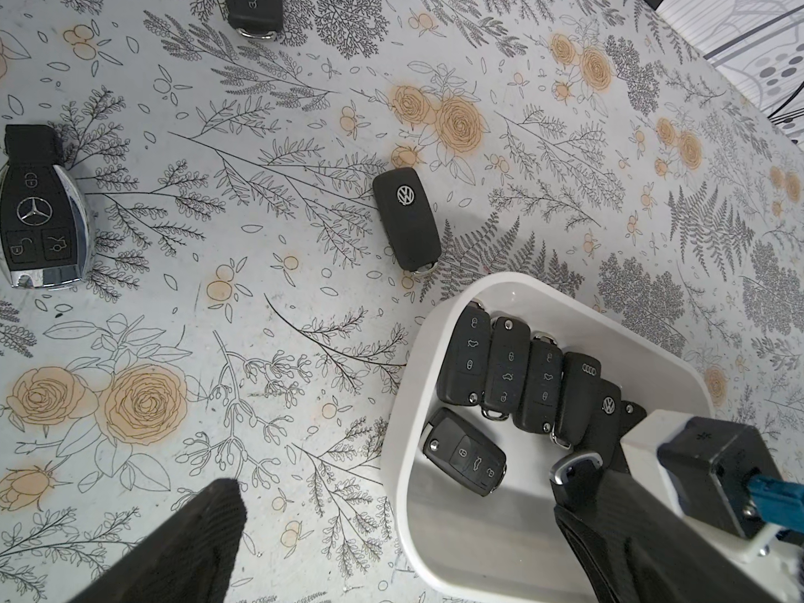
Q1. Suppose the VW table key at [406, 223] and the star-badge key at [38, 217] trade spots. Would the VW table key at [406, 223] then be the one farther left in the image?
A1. yes

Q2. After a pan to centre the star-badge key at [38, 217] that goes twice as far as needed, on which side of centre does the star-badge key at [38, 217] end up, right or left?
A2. right

